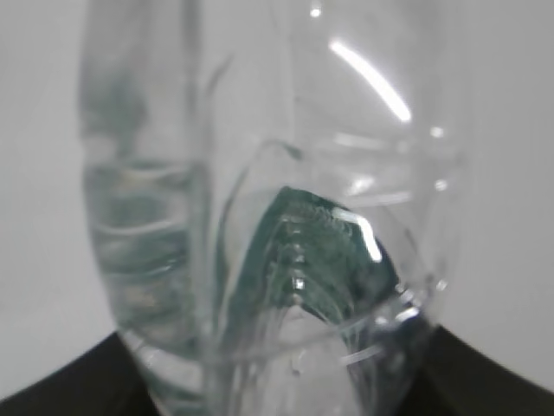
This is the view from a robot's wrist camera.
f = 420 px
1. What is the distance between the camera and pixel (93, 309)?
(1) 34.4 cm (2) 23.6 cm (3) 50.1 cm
(1) 34.4 cm
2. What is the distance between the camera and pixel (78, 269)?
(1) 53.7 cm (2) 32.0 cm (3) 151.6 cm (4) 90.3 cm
(2) 32.0 cm
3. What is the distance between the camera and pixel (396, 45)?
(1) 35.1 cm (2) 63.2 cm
(1) 35.1 cm
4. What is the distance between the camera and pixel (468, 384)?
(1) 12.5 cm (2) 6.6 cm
(2) 6.6 cm
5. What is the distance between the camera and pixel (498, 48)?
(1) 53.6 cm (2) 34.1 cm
(2) 34.1 cm
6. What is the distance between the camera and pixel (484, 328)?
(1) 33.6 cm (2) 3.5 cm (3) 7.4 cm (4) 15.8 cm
(1) 33.6 cm
